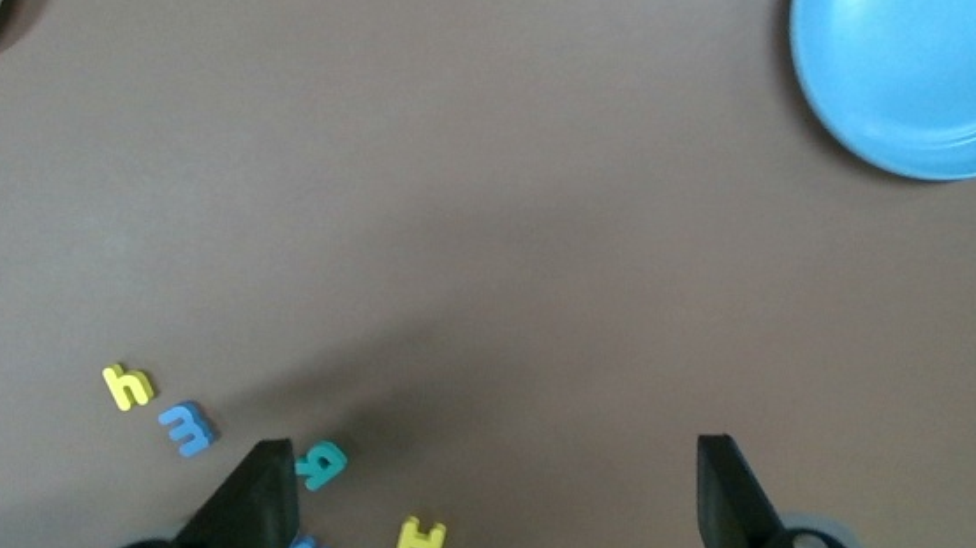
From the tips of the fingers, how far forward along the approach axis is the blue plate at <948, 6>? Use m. In the pointing direction, the distance still to close between the jaws and the blue plate at <948, 6> is 0.271 m.
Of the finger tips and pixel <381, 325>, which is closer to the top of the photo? Pixel <381, 325> is closer to the top edge than the finger tips.
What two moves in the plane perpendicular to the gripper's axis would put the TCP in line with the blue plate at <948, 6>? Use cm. The alignment correction needed for the blue plate at <948, 6> in gripper coordinates is 26.5 cm to the right and 14.8 cm up.
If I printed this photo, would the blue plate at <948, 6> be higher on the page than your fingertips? Yes.
